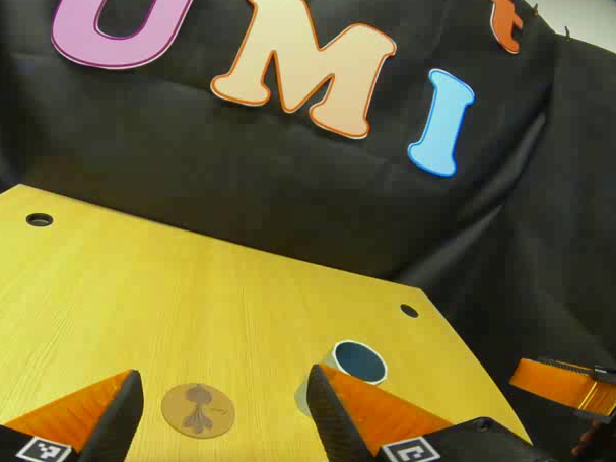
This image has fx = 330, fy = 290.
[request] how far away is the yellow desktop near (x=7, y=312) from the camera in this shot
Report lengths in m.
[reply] 0.245m
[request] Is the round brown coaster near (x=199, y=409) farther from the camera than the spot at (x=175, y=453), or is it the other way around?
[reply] the round brown coaster near (x=199, y=409)
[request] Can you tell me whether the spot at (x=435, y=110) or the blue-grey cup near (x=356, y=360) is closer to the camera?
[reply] the blue-grey cup near (x=356, y=360)
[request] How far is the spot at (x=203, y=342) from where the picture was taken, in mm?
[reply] 381mm
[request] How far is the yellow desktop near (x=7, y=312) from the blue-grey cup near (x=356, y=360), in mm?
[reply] 428mm
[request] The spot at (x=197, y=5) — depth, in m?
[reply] 0.446m
